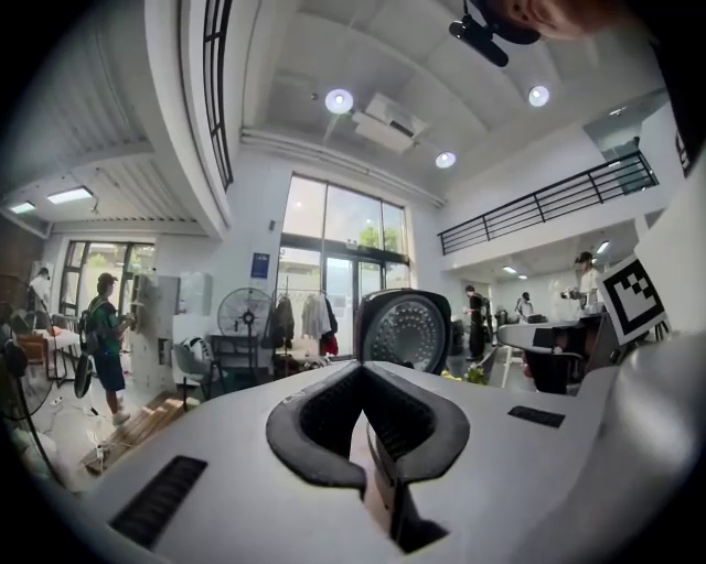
Q1. Which of the lid @ (x=405, y=327) or point (x=310, y=230) is the shorter distance from the camera? Answer in a sentence.
A1. The lid @ (x=405, y=327) is closest.

Q2. Which of point (x=363, y=192) or point (x=286, y=145) is the shorter distance from the camera? Answer in a sentence.
A2. Point (x=286, y=145) is closest.

Q3. Which of point (x=355, y=153) or point (x=305, y=267) is the shorter distance from the camera? Answer in a sentence.
A3. Point (x=305, y=267) is closest.

Q4. Along the viewing direction, how far away is point (x=320, y=179)? Tell me briefly.
A4. Approximately 3.81 m.

Q5. I want to know how far point (x=374, y=187) is from the camera. Answer in a sentence.
A5. I'd say 4.25 m.

Q6. I'd like to know the distance between the lid @ (x=405, y=327) and point (x=320, y=179). Answer in a sentence.
A6. They're about 4.52 m apart.

